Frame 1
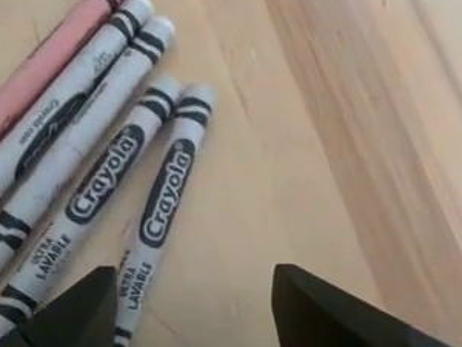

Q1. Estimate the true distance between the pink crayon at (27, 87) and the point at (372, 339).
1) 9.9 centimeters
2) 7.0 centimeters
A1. 1

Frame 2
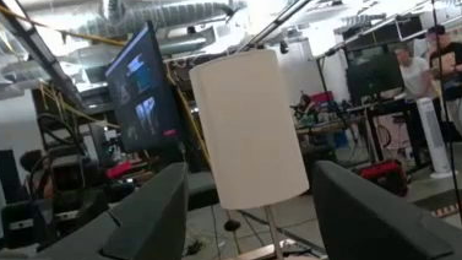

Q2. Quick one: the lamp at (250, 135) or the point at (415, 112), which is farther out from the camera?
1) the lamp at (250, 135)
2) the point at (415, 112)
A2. 2

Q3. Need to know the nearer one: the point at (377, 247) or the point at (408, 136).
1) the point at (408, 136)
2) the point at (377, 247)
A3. 2

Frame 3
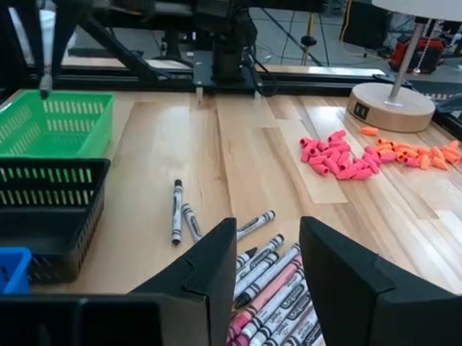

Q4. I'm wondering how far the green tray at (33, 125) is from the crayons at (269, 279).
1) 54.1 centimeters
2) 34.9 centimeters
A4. 2

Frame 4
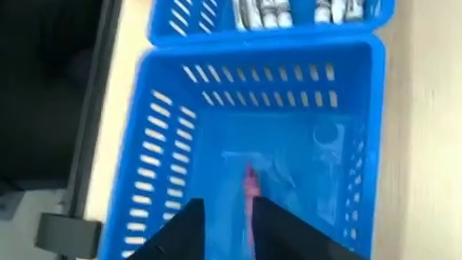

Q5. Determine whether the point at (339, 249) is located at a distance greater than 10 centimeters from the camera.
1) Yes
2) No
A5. 2

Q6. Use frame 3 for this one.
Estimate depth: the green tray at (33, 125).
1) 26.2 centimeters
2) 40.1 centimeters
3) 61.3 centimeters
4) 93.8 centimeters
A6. 2

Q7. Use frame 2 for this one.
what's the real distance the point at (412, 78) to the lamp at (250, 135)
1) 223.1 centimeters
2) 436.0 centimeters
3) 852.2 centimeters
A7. 2

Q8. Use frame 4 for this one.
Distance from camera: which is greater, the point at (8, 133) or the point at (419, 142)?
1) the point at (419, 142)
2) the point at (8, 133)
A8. 2

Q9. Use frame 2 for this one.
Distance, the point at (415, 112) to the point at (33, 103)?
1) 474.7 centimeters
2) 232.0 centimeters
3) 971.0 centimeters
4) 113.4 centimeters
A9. 1

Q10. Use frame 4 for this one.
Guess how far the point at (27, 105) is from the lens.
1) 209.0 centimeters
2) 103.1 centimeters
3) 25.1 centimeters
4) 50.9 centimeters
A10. 4

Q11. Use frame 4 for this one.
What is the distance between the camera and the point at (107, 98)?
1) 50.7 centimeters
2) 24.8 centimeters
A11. 2

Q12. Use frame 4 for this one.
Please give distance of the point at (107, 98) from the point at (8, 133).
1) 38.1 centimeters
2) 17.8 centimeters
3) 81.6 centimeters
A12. 1

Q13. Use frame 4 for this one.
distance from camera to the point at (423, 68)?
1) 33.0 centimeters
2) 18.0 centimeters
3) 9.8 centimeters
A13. 2

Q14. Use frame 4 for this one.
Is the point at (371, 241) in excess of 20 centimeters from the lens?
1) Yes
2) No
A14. 2

